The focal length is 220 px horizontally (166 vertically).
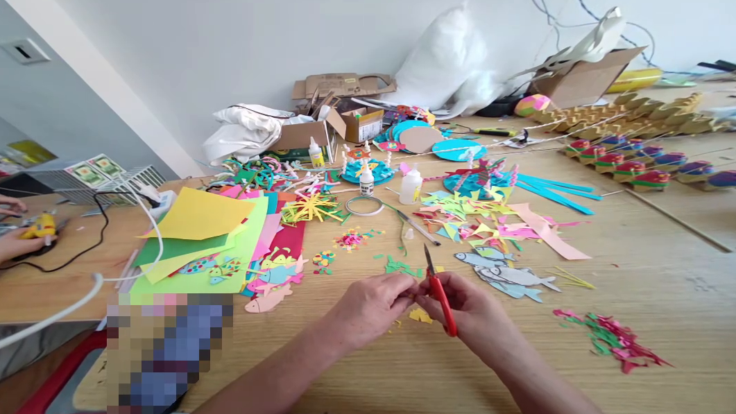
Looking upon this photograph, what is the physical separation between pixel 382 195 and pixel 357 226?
0.462ft

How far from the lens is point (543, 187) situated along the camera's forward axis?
0.573 metres

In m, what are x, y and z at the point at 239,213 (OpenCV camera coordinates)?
(-0.315, 0.021, 0.486)

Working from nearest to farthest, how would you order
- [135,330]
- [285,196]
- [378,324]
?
[378,324] < [135,330] < [285,196]

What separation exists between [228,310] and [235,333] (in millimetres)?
53

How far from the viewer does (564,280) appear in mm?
381

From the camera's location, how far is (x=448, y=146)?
737mm

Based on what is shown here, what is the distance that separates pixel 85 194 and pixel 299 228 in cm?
69.1

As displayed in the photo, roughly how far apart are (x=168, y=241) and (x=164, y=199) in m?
0.238

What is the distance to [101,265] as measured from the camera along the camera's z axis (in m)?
0.376

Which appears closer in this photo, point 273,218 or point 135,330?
point 135,330

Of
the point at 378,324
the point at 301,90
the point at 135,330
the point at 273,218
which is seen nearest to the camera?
the point at 378,324

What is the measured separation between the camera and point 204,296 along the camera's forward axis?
0.307m

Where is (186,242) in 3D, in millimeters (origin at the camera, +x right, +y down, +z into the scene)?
(-398, 106, 412)

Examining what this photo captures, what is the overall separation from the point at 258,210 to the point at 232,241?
0.117 m

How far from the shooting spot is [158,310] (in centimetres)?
27.6

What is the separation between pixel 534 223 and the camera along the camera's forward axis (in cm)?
47.8

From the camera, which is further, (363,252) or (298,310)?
(363,252)

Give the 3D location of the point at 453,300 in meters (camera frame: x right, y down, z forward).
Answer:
(0.094, 0.139, 0.269)

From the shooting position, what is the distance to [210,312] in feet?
1.013

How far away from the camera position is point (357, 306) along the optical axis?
8.69 inches

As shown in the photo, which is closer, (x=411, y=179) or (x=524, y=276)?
(x=524, y=276)

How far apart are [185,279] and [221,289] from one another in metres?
0.090
